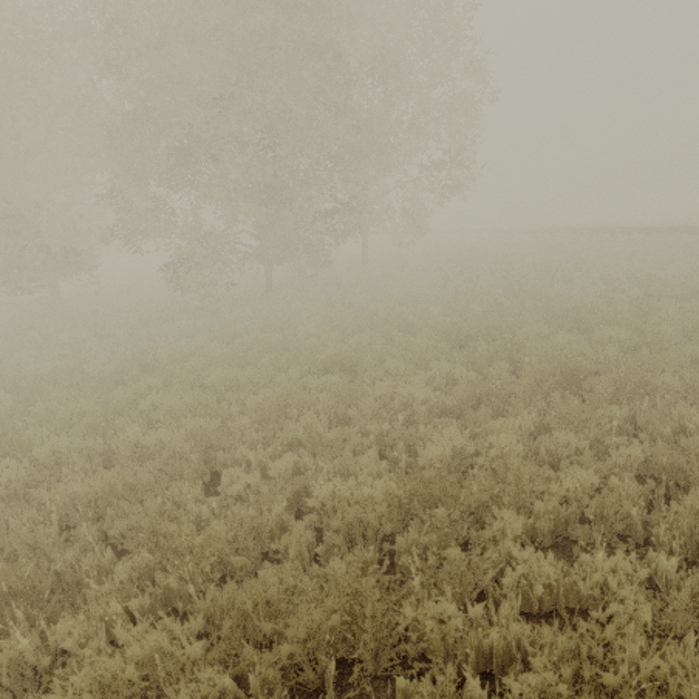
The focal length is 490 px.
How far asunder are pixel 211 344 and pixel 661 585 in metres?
11.1

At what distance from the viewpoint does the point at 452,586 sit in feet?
12.7

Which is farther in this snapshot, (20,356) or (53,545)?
(20,356)

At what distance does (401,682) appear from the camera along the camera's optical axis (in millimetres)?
3322

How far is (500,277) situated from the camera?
17232mm

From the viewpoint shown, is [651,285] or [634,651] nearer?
[634,651]

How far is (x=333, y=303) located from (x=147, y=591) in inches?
490

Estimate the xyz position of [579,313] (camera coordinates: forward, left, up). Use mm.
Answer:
(11119, -5418, 853)

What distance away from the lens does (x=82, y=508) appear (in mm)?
5942

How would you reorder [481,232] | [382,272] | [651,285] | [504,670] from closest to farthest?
[504,670] < [651,285] < [382,272] < [481,232]

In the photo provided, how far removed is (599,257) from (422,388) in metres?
16.4

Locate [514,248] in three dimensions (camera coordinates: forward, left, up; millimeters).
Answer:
(28240, -9784, 5967)

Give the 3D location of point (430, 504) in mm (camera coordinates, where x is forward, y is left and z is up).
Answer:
(4832, -820, -1530)

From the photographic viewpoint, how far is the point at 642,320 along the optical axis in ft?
34.2

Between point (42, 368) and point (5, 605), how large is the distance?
28.3ft

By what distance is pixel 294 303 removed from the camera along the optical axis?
55.2 feet

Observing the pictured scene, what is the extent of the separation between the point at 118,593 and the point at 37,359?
10.6 metres

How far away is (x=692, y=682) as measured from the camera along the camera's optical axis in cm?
258

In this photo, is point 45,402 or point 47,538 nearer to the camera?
point 47,538

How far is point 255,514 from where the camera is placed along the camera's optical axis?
16.4 feet

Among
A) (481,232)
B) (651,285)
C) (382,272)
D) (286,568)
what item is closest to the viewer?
(286,568)

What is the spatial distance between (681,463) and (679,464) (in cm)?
3

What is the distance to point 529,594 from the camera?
151 inches
